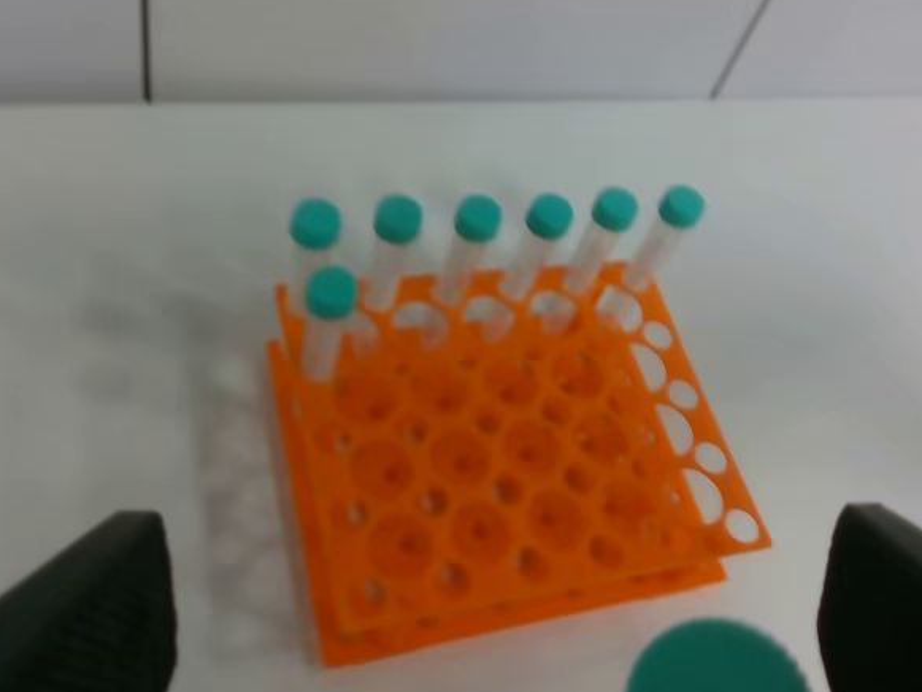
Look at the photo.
Q: What's the forward offset of the test tube at column 330, row 291 from the fingertips along the tool axis? Measure in mm. No need to be exact. Leave out the unit.
A: 264
Q: can u tell if the test tube at column 330, row 291 is left or right of gripper
A: left
